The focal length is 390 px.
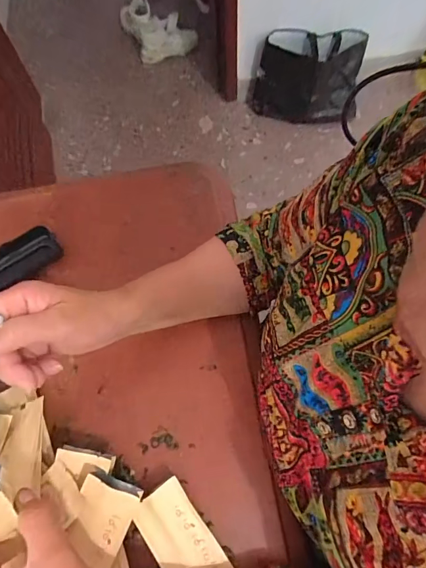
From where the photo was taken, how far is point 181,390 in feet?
1.378

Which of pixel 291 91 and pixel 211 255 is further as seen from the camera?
pixel 291 91

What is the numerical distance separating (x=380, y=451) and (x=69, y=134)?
5.052 ft

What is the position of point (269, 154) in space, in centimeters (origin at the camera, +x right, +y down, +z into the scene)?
(20.5, -47.0, 140.6)

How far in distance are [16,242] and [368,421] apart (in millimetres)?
430

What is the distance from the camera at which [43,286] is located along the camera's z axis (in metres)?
0.305

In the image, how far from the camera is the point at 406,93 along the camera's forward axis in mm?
1400

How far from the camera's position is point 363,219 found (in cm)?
25.2

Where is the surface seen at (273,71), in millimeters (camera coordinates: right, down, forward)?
(207, -723, 1317)

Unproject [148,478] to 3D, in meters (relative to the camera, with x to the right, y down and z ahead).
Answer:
(-0.065, 0.196, 0.389)

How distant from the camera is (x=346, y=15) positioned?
121.1cm

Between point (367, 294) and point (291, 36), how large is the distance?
129.4 cm

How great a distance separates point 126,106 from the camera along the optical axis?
150.2cm

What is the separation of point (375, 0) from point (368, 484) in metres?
1.437

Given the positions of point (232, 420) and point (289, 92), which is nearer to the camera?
point (232, 420)

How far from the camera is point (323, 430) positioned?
0.298m

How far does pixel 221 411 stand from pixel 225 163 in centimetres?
122.9

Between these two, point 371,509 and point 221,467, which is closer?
point 371,509

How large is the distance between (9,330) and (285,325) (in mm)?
212

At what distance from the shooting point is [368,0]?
119.1cm

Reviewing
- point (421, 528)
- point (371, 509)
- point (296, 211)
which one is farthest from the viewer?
point (296, 211)

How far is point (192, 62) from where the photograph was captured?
1.676 m

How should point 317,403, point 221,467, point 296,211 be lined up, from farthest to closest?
point 221,467 > point 296,211 > point 317,403
